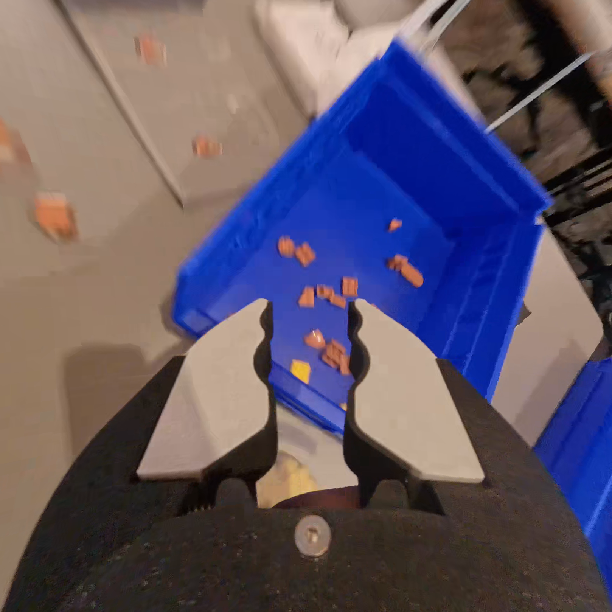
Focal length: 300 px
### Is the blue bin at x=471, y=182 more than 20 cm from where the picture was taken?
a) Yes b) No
a

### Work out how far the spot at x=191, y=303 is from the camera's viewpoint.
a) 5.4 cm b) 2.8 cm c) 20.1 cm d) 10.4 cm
c

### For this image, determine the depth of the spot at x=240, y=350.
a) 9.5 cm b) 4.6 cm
a

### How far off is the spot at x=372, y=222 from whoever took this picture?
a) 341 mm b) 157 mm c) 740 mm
a

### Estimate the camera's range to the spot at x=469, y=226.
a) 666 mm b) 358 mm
b

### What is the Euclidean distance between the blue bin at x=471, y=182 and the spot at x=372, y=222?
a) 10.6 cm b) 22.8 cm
a

